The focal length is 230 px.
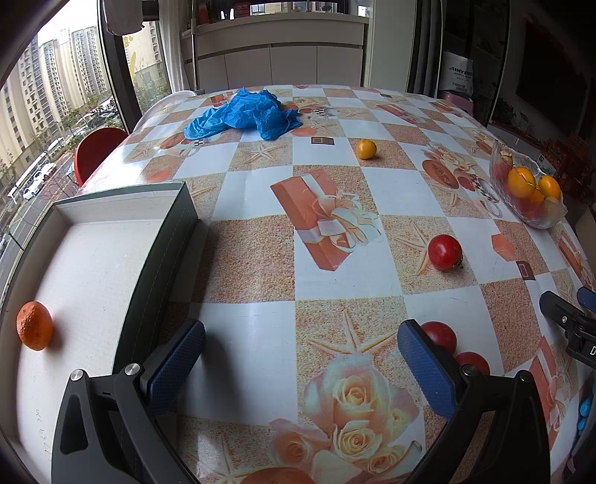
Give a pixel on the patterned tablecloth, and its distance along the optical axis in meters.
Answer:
(260, 242), 0.149 meters

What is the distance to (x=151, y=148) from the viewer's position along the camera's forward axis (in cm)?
25.7

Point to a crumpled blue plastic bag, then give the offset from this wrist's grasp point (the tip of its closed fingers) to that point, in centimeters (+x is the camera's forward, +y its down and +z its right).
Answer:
(245, 113), offset (9.7, -20.0, -6.4)

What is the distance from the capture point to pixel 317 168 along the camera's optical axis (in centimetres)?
19.8

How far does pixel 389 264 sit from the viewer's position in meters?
0.14

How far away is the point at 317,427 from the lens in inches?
3.32

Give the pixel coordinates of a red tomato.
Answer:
[444, 251]

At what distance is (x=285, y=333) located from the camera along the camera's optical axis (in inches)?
4.44

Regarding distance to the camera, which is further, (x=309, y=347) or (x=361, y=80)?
(x=361, y=80)

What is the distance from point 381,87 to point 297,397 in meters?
1.56

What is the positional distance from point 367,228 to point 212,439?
0.524 feet

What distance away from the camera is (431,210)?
0.17 meters

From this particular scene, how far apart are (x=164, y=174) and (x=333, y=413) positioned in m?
0.26

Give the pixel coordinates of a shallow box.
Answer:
[104, 260]

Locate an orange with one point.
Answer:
(34, 326)

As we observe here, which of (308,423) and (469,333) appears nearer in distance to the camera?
(308,423)

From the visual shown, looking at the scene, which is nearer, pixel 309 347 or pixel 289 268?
pixel 309 347

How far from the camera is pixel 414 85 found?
3.362 ft

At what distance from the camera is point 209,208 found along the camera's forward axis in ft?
0.56

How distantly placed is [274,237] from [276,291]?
0.04 m

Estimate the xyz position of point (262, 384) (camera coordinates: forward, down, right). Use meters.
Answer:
(0.097, 0.063, -0.018)

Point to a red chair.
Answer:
(95, 150)

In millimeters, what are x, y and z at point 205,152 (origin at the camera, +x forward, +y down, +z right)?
(230, -117, -108)
